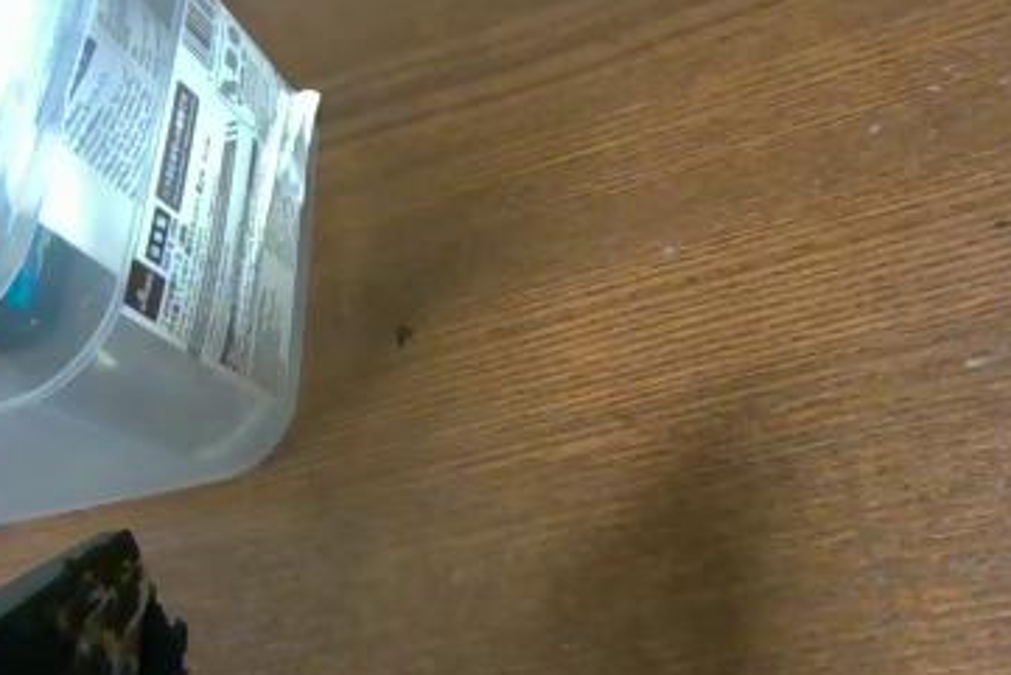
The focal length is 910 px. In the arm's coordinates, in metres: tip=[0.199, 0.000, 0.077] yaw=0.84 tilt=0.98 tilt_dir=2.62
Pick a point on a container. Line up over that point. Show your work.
Container: pixel (71, 376)
Spot straight below the gripper: (721, 665)
Offset right in the image: about -0.102 m
Offset up in the image: about 0.043 m
Image right, in the arm's axes = (cos(yaw), sin(yaw)) = (cos(0.84), sin(0.84)) = (0.667, 0.745)
Image up, in the arm's axes = (-sin(yaw), cos(yaw)) = (-0.745, 0.667)
Move = offset right * image right + offset up * image up = -0.102 * (0.667, 0.745) + 0.043 * (-0.745, 0.667) = (-0.100, -0.047) m
Goal = tip + move = (0.199, 0.000) + (-0.100, -0.047) = (0.099, -0.047) m
Distance to move = sqrt((-0.100)^2 + (-0.047)^2) = 0.110 m
Lined up before moving (within 0.02 m)? 0.110 >= 0.02, so no
